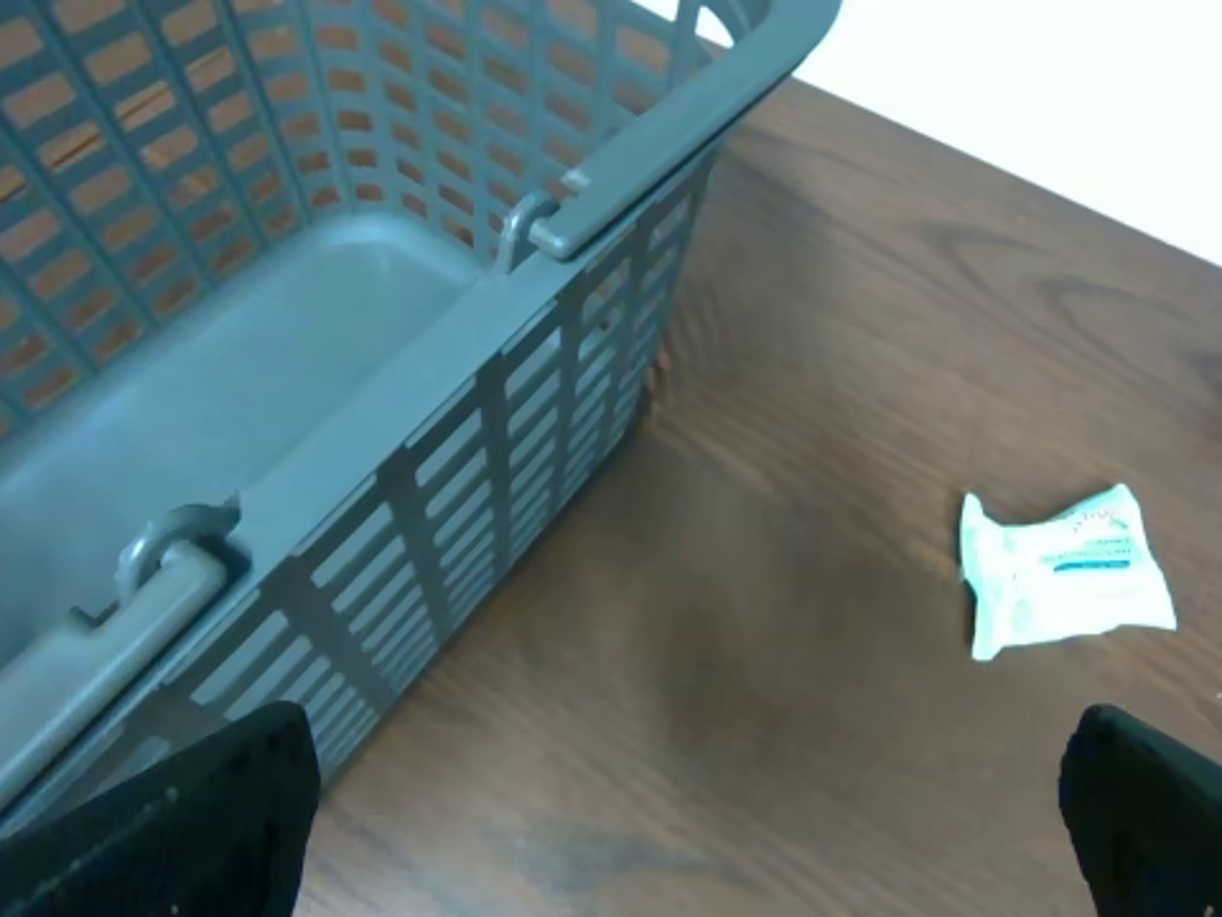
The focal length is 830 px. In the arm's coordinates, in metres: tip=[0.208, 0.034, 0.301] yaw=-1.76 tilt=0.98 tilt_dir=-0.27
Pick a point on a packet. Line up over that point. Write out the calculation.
Packet: at (1065, 574)
Going straight down, the gripper lands at: (584, 885)
Error right in the picture: about 0.239 m
Error up in the picture: about 0.148 m
Picture right, in the arm's axes = (cos(yaw), sin(yaw)) = (cos(-1.76), sin(-1.76)) = (-0.188, -0.982)
Picture up, in the arm's axes = (-sin(yaw), cos(yaw)) = (0.982, -0.188)
Move = error right * picture right + error up * picture up = 0.239 * (-0.188, -0.982) + 0.148 * (0.982, -0.188) = (0.100, -0.263) m
Goal = tip + move = (0.208, 0.034) + (0.100, -0.263) = (0.308, -0.229) m
Length of the move = sqrt(0.100^2 + (-0.263)^2) = 0.281 m
Lined up before the move (within 0.02 m)? 0.281 >= 0.02, so no
